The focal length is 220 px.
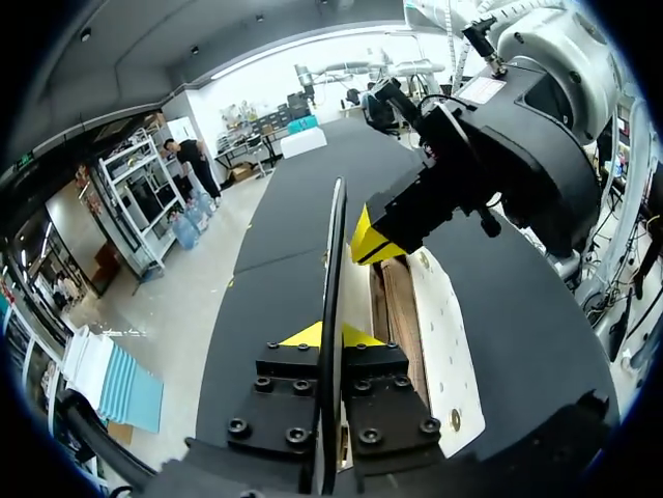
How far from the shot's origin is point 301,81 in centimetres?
122.0

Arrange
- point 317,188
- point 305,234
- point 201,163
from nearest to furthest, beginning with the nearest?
point 305,234, point 317,188, point 201,163

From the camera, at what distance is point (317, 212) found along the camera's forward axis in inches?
25.87

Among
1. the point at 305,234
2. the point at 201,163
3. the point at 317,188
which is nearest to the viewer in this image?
the point at 305,234

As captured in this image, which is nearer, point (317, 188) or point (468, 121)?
point (468, 121)

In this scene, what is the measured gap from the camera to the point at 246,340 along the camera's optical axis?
1.186 feet

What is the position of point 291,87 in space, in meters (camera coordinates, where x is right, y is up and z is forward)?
(-0.933, 3.716, 4.101)

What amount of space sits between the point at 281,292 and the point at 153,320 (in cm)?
242.0

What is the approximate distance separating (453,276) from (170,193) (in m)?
4.306

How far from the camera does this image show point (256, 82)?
3.966m

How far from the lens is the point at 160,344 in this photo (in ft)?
4.783

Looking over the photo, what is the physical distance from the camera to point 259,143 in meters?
3.928

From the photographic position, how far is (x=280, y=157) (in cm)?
483.7

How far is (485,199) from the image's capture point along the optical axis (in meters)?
0.116

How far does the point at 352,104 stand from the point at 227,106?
3.103 m

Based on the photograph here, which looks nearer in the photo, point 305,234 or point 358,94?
point 305,234

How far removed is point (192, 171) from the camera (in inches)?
133.41

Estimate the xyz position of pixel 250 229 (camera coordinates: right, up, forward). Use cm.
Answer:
(-27.2, 5.6, 69.9)

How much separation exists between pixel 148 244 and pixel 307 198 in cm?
316.5

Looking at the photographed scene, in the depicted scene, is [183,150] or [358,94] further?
[358,94]

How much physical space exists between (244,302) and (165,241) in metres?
3.674

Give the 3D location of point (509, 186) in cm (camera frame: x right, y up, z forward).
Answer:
(8.5, 2.9, 7.6)

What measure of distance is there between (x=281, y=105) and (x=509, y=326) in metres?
5.320
